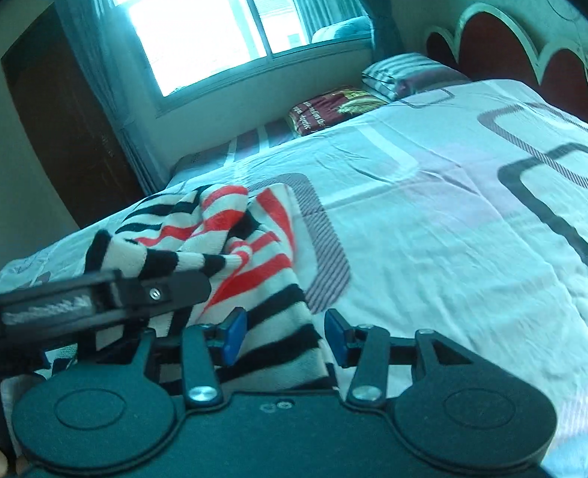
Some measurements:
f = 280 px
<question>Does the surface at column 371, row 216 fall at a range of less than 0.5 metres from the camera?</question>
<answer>yes</answer>
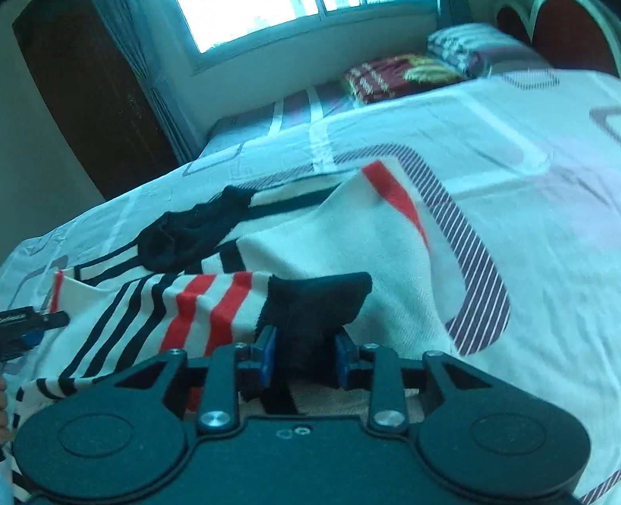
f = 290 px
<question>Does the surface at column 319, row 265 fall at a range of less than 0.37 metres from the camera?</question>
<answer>yes</answer>
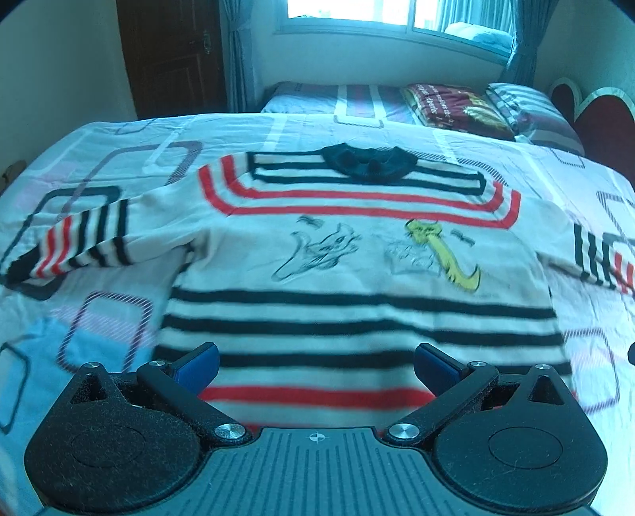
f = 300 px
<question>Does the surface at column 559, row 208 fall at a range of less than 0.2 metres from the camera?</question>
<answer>no</answer>
